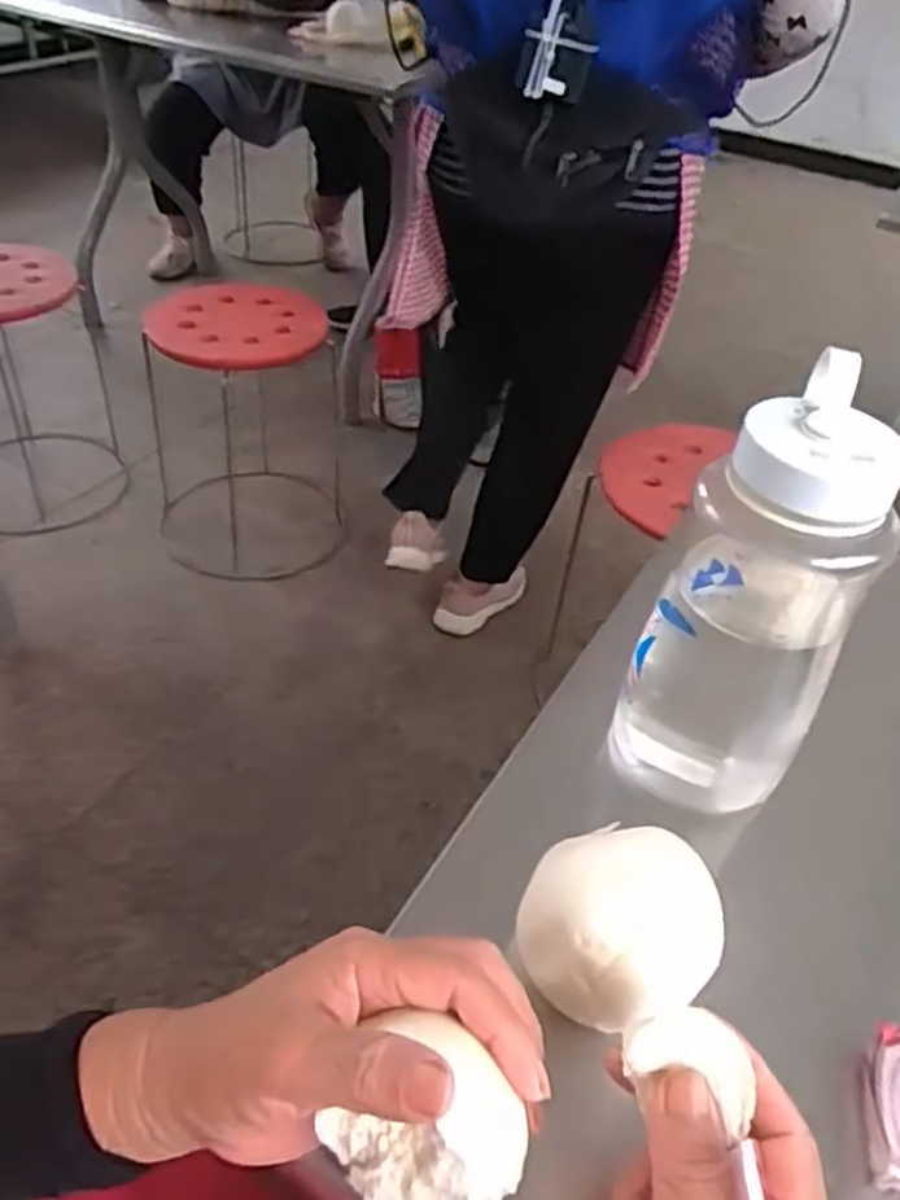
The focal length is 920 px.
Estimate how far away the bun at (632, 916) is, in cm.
38.5
